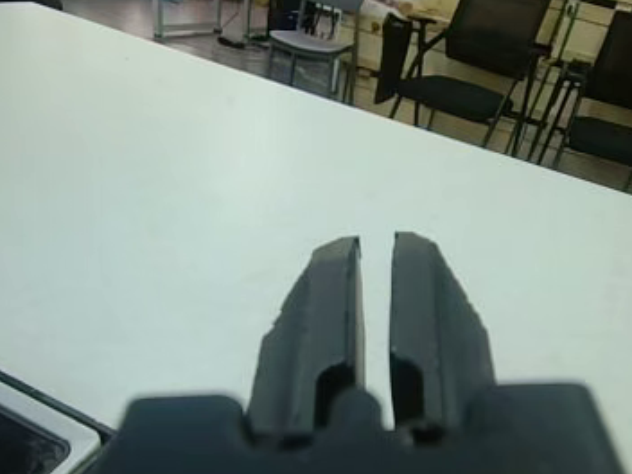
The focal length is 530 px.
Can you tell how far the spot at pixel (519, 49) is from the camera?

It's 100.1 inches away.

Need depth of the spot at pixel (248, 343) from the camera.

Roughly 10.6 inches.

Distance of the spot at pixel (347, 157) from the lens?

It's roughly 21.4 inches from the lens.

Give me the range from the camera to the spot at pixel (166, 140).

Roughly 19.9 inches.

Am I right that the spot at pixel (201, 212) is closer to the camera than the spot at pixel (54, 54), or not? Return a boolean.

true

